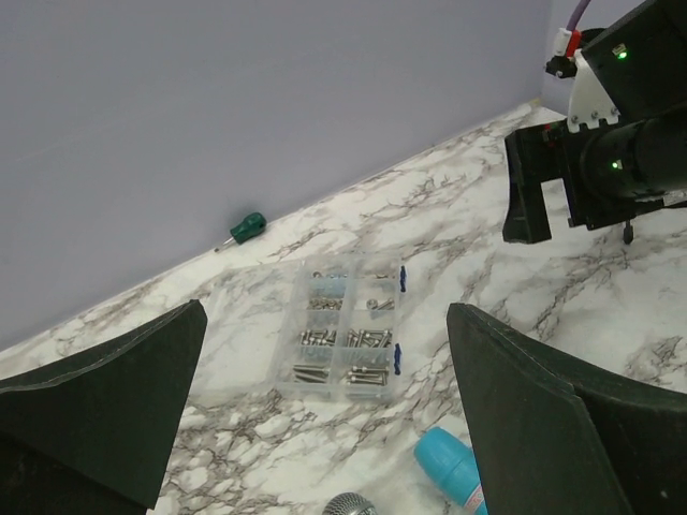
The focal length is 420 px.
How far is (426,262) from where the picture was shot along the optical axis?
0.59m

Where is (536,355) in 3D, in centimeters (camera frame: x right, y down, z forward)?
(4.3, 2.1, 9.5)

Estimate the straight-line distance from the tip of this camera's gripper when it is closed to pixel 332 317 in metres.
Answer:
0.40

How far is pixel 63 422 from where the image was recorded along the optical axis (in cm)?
7.6

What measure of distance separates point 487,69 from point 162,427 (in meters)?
0.83

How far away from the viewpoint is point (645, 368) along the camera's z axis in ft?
1.42

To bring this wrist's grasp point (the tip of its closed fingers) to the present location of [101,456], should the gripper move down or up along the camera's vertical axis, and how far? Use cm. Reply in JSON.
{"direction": "down", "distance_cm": 2.2}

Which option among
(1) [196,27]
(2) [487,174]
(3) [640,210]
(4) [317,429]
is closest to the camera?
(3) [640,210]

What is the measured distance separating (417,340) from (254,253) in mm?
306

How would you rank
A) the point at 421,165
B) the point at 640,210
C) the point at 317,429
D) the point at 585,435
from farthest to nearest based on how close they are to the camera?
the point at 421,165, the point at 317,429, the point at 640,210, the point at 585,435

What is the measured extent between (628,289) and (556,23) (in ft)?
1.80

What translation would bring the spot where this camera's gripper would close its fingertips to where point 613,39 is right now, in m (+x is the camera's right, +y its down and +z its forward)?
(0.172, -0.158, 0.109)

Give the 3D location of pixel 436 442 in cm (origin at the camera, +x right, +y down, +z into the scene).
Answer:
(8.1, 16.2, 37.7)

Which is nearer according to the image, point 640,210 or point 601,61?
point 601,61

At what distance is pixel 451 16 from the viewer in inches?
26.58

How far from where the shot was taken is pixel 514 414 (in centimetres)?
9.3

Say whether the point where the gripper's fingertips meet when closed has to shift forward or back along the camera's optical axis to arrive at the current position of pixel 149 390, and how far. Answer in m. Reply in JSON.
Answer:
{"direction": "back", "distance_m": 0.041}

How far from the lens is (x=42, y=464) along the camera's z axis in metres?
0.07

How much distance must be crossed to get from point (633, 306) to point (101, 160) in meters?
0.69

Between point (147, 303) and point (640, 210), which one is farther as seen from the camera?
point (147, 303)

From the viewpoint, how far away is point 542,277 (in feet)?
1.77

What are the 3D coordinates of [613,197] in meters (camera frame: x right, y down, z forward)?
(0.221, -0.053, 0.344)

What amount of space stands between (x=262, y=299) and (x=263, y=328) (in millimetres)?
52

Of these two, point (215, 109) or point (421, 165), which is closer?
point (215, 109)

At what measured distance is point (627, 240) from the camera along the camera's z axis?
0.55 m

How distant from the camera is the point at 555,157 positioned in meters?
0.37

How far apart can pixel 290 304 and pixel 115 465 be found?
1.593 ft
